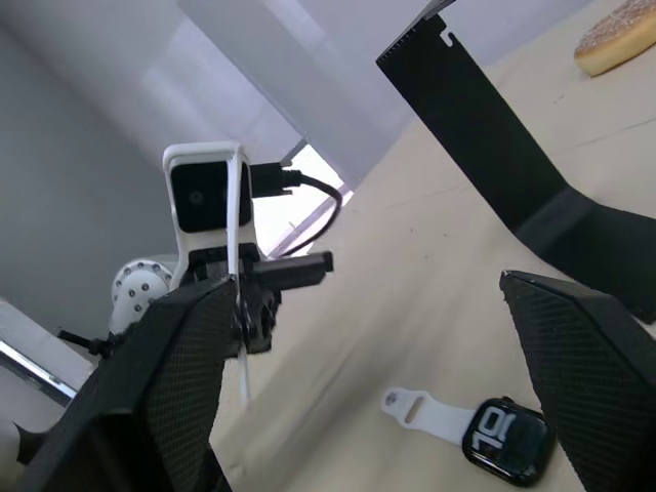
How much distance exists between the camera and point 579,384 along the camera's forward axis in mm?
71

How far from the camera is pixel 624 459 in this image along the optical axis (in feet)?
0.203

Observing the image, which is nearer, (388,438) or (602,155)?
(388,438)

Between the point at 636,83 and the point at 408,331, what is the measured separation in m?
0.308

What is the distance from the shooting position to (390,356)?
13.14 inches

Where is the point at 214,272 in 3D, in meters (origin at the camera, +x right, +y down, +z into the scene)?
(-0.066, 0.016, 0.230)

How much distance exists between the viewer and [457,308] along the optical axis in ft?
1.034

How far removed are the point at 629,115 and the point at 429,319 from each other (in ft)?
0.791

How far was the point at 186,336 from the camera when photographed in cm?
6.9

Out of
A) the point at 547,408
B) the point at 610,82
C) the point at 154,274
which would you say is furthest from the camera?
the point at 610,82

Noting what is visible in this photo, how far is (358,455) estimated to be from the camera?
275mm

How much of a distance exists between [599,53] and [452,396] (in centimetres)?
39.0

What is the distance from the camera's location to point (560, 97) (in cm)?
45.7

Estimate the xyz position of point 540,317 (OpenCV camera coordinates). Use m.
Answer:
(0.045, 0.015, 0.085)

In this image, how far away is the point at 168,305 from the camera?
7.5cm

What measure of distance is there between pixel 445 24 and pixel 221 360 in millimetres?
240

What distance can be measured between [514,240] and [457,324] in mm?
88

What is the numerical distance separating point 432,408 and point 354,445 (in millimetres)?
69

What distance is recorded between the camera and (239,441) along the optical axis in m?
0.432

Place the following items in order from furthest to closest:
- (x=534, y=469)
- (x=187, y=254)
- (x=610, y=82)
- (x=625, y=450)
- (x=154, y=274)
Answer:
(x=610, y=82), (x=154, y=274), (x=187, y=254), (x=534, y=469), (x=625, y=450)

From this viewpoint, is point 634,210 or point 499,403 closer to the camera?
point 499,403

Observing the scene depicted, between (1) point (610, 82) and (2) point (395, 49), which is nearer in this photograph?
(2) point (395, 49)

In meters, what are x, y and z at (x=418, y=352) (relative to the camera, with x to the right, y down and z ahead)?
(0.068, 0.082, 0.308)
